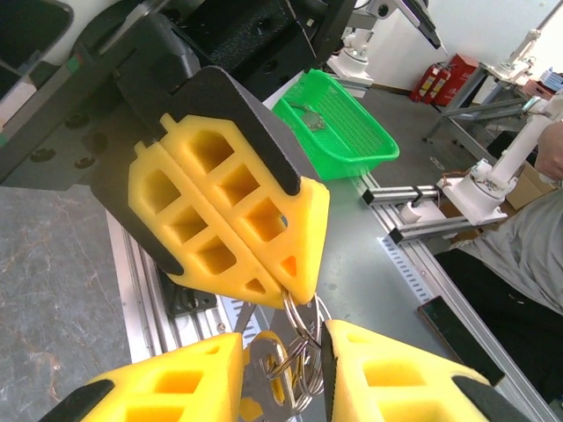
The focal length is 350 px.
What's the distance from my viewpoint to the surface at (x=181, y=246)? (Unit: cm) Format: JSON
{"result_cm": 10.0}

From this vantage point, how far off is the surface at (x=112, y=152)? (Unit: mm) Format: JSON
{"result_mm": 99}

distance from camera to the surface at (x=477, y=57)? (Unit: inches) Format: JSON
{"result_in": 155.4}

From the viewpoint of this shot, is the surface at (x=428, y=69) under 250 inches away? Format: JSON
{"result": true}

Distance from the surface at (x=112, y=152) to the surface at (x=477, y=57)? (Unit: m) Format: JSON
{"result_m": 4.841}

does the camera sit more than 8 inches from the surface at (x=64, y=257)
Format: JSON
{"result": true}

